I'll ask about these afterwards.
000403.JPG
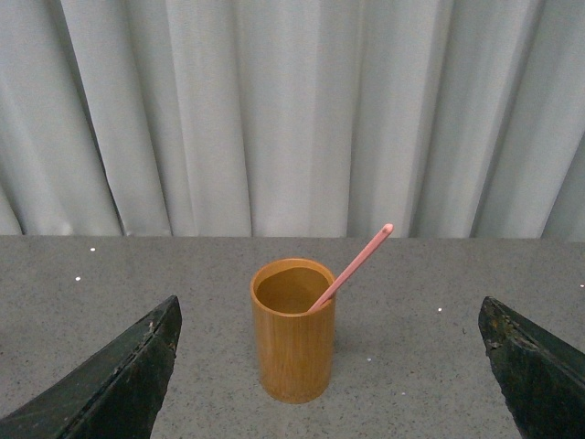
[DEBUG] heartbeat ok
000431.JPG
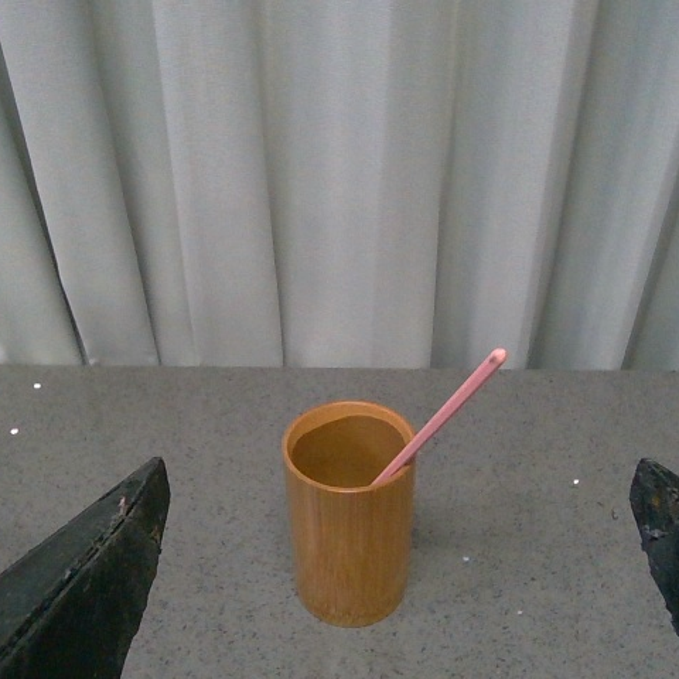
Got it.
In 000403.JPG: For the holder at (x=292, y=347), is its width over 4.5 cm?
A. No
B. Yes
B
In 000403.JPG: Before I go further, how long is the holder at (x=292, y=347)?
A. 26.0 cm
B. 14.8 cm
B
